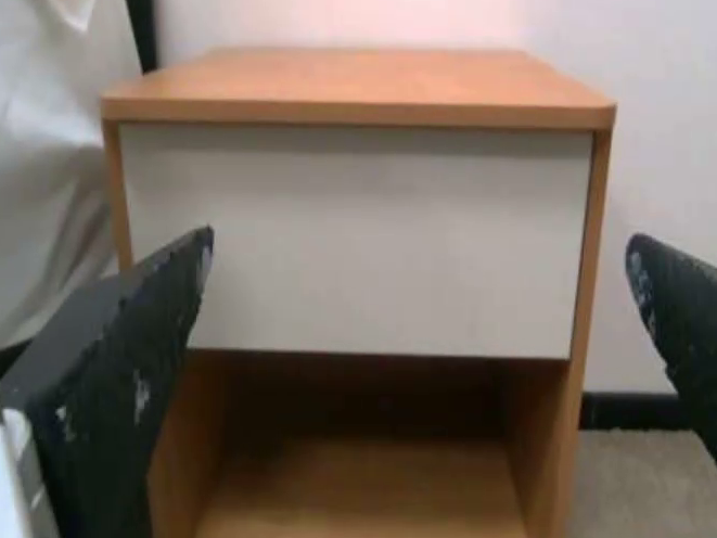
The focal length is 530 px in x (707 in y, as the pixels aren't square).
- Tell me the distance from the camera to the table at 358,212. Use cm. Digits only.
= 41
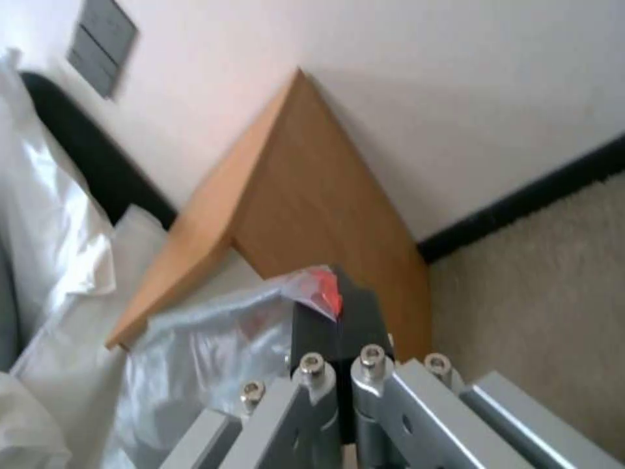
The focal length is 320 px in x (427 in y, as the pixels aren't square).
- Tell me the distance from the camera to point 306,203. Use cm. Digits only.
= 45
